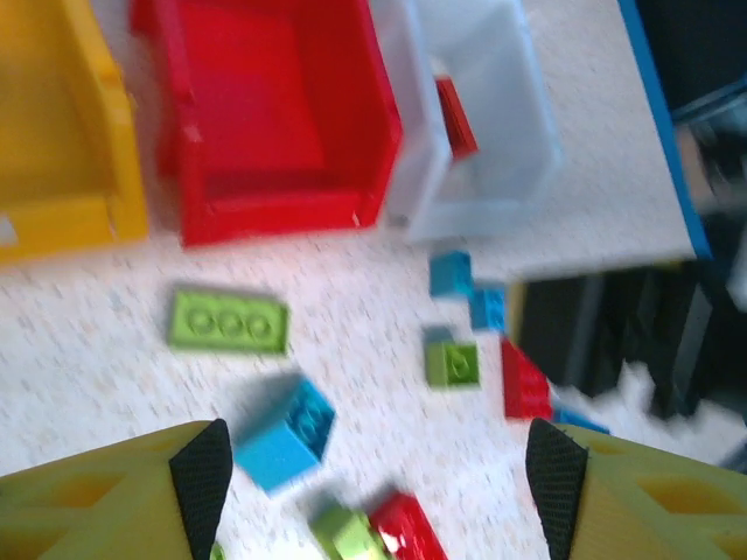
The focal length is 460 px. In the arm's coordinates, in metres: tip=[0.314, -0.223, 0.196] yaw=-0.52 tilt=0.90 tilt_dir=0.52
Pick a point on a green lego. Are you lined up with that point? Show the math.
Green lego: at (211, 320)
Spot straight below the gripper: (196, 419)
Offset right in the picture ≈ 0.001 m
Offset up in the picture ≈ 0.053 m
Picture right, in the arm's axes = (cos(yaw), sin(yaw)) = (cos(-0.52), sin(-0.52)) = (0.868, -0.497)
Picture up, in the arm's axes = (-sin(yaw), cos(yaw)) = (0.497, 0.868)
Move = offset right × picture right + offset up × picture up = 0.001 × (0.868, -0.497) + 0.053 × (0.497, 0.868) = (0.027, 0.046) m
Target = tip + move = (0.314, -0.223) + (0.027, 0.046) = (0.341, -0.177) m
Length of the move = √(0.027² + 0.046²) = 0.053 m
Lined up (within 0.02 m)? 0.053 ≥ 0.02, so no
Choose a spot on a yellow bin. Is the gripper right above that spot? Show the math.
Yellow bin: at (71, 186)
Spot straight below the gripper: (196, 419)
Offset right in the picture ≈ -0.076 m
Offset up in the picture ≈ 0.117 m
Picture right, in the arm's axes = (cos(yaw), sin(yaw)) = (cos(-0.52), sin(-0.52)) = (0.868, -0.497)
Picture up, in the arm's axes = (-sin(yaw), cos(yaw)) = (0.497, 0.868)
Move = offset right × picture right + offset up × picture up = -0.076 × (0.868, -0.497) + 0.117 × (0.497, 0.868) = (-0.008, 0.139) m
Target = tip + move = (0.314, -0.223) + (-0.008, 0.139) = (0.306, -0.084) m
Length of the move = √((-0.008)² + 0.139²) = 0.139 m
Lined up (within 0.02 m)? 0.139 ≥ 0.02, so no
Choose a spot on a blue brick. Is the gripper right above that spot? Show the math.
Blue brick: at (286, 443)
Spot straight below the gripper: (196, 419)
Offset right in the picture ≈ 0.039 m
Offset up in the picture ≈ -0.011 m
Picture right, in the arm's axes = (cos(yaw), sin(yaw)) = (cos(-0.52), sin(-0.52)) = (0.868, -0.497)
Picture up, in the arm's axes = (-sin(yaw), cos(yaw)) = (0.497, 0.868)
Move = offset right × picture right + offset up × picture up = 0.039 × (0.868, -0.497) + (-0.011) × (0.497, 0.868) = (0.028, -0.029) m
Target = tip + move = (0.314, -0.223) + (0.028, -0.029) = (0.342, -0.252) m
Length of the move = √(0.028² + (-0.029)²) = 0.040 m
Lined up (within 0.02 m)? 0.040 ≥ 0.02, so no
